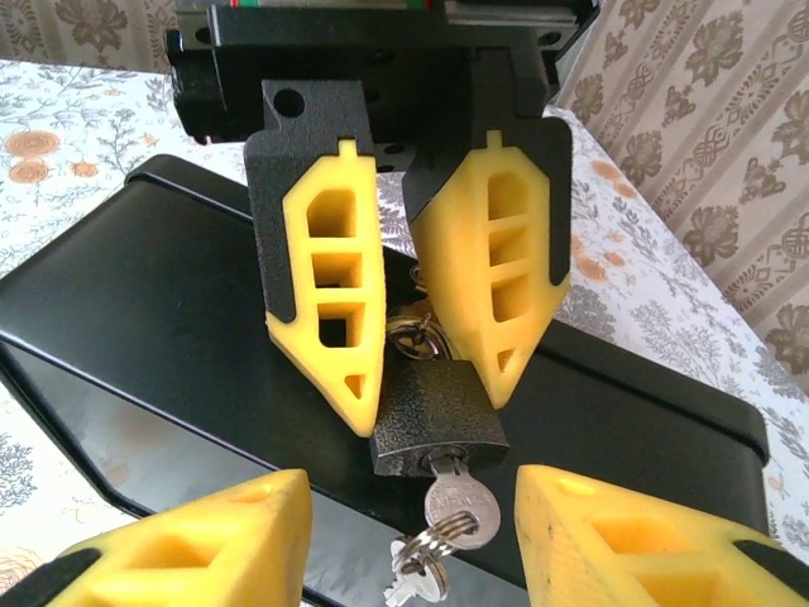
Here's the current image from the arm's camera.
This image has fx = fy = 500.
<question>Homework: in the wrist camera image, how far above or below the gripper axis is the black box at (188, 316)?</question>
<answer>up 0.8 cm</answer>
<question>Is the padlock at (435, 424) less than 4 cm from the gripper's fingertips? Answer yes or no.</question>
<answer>yes</answer>
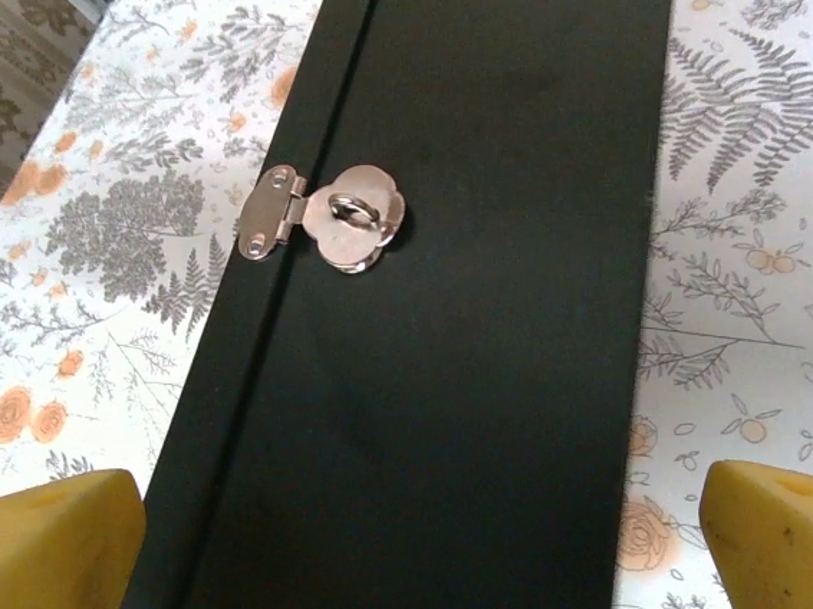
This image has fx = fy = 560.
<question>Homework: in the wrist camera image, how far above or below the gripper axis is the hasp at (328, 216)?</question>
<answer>up 3.5 cm</answer>
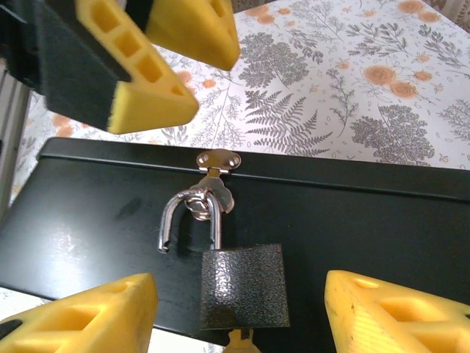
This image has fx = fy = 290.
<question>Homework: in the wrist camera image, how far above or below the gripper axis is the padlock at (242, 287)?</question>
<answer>down 0.2 cm</answer>
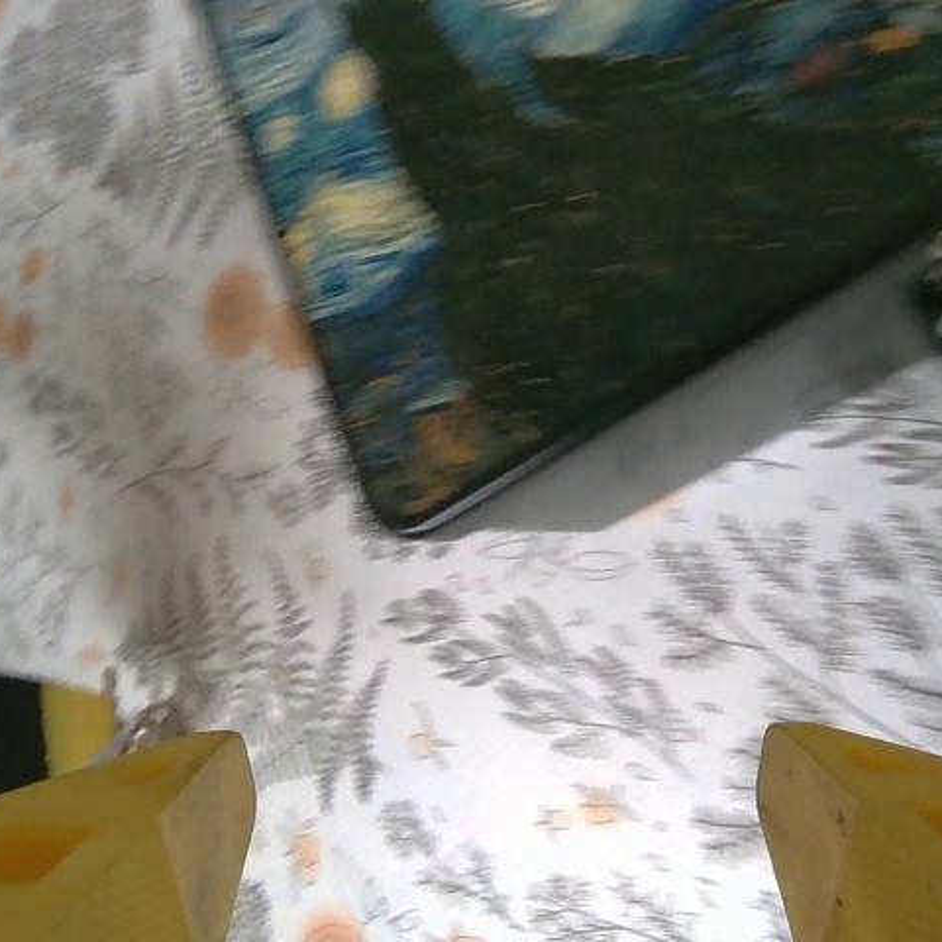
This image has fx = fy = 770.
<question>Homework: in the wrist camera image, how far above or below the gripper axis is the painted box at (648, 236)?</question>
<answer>up 5.3 cm</answer>
